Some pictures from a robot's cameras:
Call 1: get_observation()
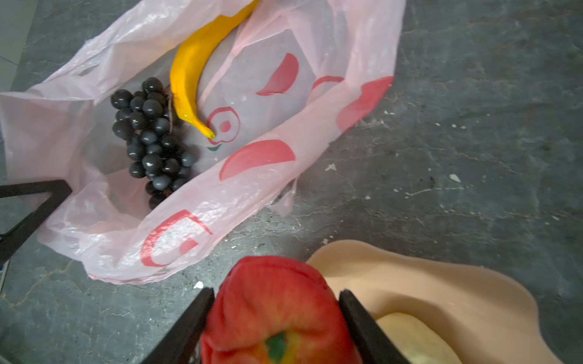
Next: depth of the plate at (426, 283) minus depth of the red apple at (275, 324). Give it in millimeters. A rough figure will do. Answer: 79 mm.
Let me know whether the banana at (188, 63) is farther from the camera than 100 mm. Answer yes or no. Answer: Yes.
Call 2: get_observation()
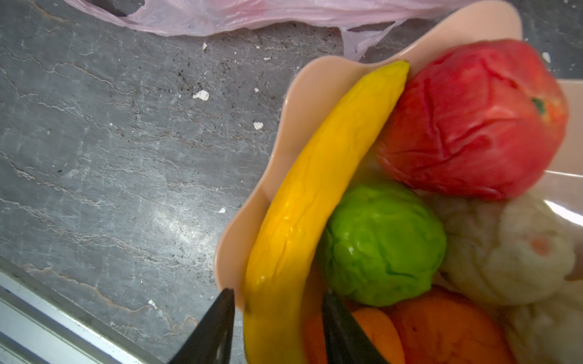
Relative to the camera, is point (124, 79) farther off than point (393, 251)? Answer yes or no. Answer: Yes.
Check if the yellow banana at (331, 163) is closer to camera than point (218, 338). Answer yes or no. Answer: No.
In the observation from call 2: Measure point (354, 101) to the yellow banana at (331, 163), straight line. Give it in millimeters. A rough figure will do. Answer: 31 mm.
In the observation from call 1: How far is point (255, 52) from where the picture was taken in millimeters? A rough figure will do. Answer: 257 mm.
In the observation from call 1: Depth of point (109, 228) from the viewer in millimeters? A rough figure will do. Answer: 174 mm.
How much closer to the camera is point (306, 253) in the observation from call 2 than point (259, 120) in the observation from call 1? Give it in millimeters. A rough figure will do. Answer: 156 mm.
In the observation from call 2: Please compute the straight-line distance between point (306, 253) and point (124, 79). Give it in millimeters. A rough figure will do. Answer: 196 mm.
